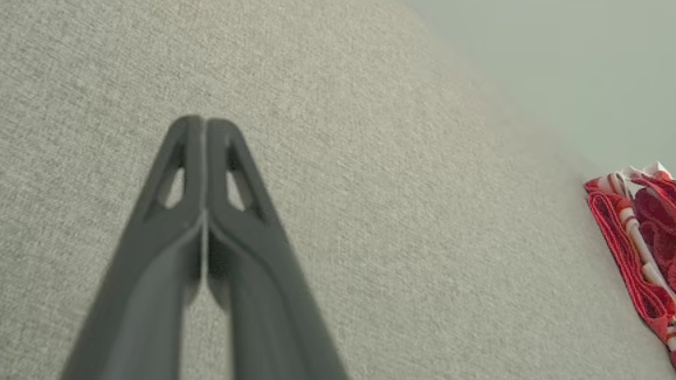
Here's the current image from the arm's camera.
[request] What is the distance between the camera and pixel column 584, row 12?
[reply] 88.6 cm
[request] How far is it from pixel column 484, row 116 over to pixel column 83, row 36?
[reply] 33.1 cm
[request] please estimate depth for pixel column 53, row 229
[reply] 15.5 cm
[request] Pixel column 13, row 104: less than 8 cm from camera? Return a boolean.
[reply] false
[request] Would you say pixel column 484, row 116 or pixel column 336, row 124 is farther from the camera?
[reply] pixel column 484, row 116
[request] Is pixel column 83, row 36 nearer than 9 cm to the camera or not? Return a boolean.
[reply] false
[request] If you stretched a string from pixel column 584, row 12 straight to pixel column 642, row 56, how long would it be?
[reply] 14.1 cm
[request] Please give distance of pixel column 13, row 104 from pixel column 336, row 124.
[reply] 16.1 cm
